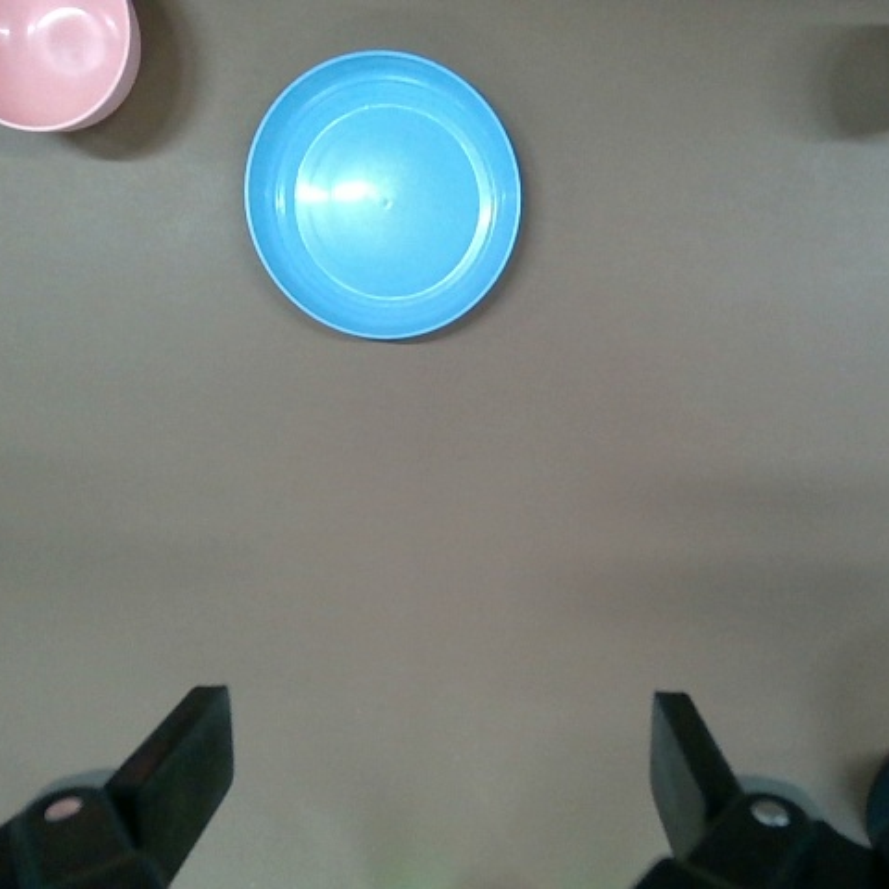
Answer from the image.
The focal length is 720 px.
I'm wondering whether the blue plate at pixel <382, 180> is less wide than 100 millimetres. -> no
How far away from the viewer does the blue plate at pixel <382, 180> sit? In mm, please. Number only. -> 529
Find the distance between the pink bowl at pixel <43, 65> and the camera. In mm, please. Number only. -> 509
